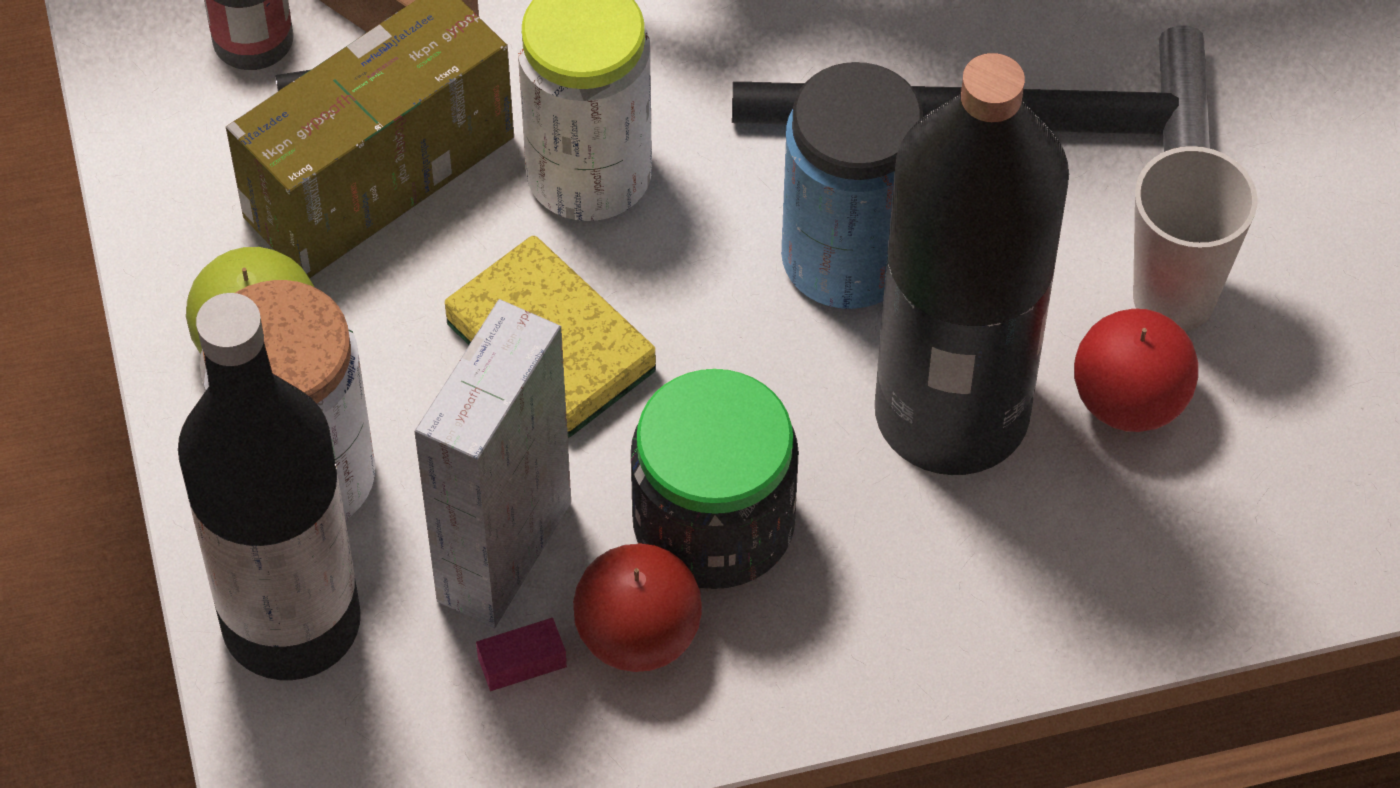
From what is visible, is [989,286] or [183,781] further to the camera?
[183,781]

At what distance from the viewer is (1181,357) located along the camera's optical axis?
1.921 metres

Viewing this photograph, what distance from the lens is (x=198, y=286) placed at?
6.370 feet

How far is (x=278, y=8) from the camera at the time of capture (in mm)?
2058

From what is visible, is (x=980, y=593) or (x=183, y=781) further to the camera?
(x=183, y=781)

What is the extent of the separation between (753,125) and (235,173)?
308 mm

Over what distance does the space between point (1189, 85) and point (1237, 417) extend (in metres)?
0.213

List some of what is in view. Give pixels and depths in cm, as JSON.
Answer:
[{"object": "bottle", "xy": [969, 274], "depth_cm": 177.4}]

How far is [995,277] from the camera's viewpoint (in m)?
1.777

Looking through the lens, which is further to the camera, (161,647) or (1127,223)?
(161,647)

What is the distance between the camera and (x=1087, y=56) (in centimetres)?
209.8

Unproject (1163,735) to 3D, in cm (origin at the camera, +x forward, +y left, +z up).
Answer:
(260.4, -34.5, -25.4)

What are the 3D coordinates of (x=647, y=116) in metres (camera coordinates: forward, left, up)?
(1.983, 0.030, 0.157)

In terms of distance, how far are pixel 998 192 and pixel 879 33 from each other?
392 mm

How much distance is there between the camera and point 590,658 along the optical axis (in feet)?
6.192

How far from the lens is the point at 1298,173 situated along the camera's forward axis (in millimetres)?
2054

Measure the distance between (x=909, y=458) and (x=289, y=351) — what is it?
1.176 feet

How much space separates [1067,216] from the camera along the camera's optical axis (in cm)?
203.8
